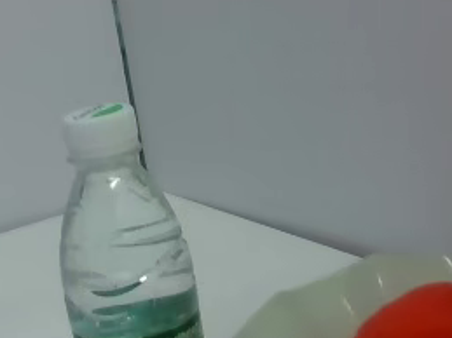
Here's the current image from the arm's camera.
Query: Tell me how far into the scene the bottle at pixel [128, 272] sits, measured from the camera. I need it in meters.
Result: The bottle at pixel [128, 272] sits about 0.452 m away.
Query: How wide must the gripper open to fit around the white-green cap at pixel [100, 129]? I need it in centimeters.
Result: About 3.0 cm.
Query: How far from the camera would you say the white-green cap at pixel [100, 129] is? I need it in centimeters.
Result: Depth: 44.4 cm.
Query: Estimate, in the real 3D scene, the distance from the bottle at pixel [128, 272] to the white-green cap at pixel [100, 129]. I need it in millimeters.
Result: Looks like 62 mm.
